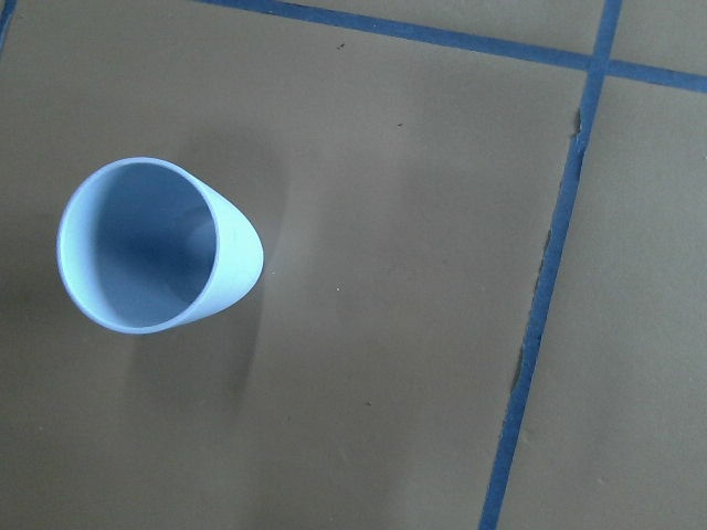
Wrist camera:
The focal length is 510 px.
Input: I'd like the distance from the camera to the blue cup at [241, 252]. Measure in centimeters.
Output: 26.5 cm.
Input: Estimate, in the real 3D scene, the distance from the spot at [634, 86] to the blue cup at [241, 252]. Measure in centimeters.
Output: 25.3 cm.
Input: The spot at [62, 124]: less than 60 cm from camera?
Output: Yep.
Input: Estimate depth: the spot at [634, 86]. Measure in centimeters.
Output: 30.8 cm.
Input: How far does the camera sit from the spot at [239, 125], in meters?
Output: 0.336 m.
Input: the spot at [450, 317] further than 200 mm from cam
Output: Yep.
